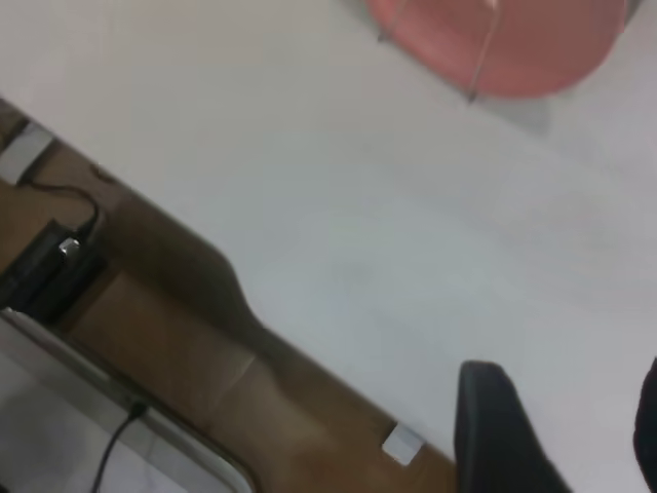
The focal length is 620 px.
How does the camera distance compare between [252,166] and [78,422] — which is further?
[78,422]

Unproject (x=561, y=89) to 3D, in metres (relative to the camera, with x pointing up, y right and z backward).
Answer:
(0.111, 0.163, -0.431)

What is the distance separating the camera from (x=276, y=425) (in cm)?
125.1

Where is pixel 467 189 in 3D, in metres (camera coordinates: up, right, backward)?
(0.046, 0.105, -0.457)

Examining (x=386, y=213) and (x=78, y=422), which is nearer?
(x=386, y=213)

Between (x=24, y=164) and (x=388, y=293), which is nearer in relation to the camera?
(x=388, y=293)

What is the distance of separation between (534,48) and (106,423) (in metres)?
0.587

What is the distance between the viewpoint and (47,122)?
454 millimetres

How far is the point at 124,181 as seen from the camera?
446 millimetres

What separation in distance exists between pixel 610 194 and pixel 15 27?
1.504ft

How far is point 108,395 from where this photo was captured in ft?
2.430

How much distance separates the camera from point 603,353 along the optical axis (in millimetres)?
431

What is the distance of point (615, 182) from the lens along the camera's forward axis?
18.26 inches

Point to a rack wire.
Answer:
(482, 57)

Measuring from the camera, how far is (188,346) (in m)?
1.285

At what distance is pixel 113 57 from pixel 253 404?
91.1 centimetres

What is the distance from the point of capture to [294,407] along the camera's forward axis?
1.262 metres

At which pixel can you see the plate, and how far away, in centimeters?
(534, 52), 44.0 centimeters

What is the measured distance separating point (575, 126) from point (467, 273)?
14.4cm
